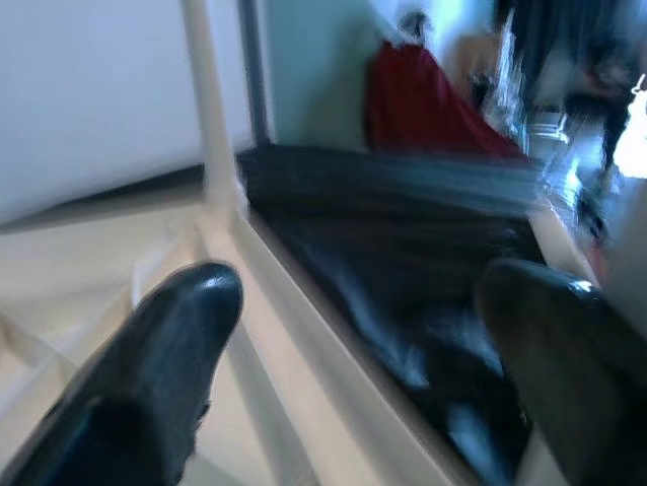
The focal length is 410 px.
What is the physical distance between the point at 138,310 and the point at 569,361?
74 millimetres

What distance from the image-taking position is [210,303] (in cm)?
8.2

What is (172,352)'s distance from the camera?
0.223ft

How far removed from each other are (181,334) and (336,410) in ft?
0.58

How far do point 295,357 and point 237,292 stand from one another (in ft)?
0.57

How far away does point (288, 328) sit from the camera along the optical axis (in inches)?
11.11

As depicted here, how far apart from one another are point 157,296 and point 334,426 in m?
0.17

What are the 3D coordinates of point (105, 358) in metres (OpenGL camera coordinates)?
(-0.033, -0.017, -0.062)

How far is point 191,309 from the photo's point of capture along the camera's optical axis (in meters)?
0.07

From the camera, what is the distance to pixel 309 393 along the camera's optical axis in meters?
0.24

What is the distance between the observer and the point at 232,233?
40.0 centimetres

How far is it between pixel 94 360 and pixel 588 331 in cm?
7.8

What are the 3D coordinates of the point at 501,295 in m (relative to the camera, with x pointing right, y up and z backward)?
(0.039, -0.012, -0.091)

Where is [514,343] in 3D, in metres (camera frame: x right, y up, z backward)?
(0.040, -0.021, -0.087)

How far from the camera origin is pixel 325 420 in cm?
22.4

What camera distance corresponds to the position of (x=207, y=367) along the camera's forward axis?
8.2 cm

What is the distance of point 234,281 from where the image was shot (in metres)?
0.10
